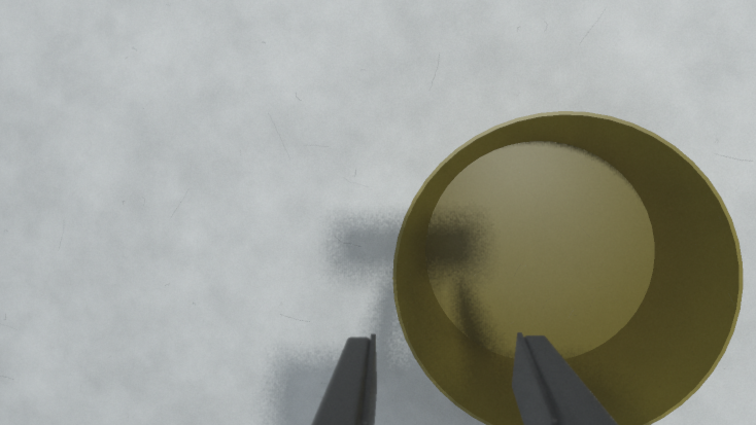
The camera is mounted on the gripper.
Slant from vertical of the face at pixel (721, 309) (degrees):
2
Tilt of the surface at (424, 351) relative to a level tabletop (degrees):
87
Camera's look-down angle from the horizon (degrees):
77
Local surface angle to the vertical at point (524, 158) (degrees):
90
